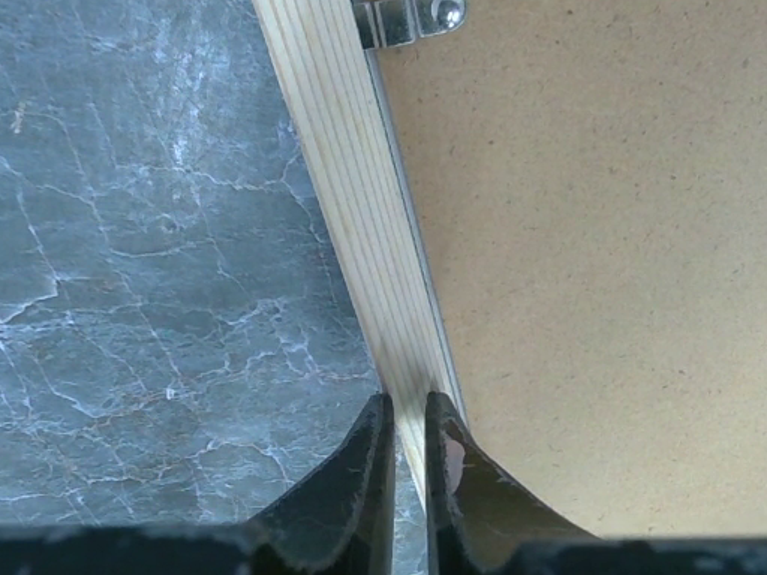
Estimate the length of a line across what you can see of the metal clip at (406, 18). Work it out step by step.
Physical span ~ 2.0 cm
Edges: (359, 29), (465, 5)
Span in pixels = sqrt((465 - 359)**2 + (29 - 5)**2) = 109 px
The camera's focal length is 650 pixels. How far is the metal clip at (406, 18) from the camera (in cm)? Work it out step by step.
Depth = focal length * physical span / span in pixels = 650 * 2.0 / 109 = 11.9 cm
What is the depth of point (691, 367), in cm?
17.4
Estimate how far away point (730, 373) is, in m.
0.18
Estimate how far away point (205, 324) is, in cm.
15.5
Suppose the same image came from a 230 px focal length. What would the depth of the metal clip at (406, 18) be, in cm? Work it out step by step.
Depth = focal length * physical span / span in pixels = 230 * 2.0 / 109 = 4.2 cm
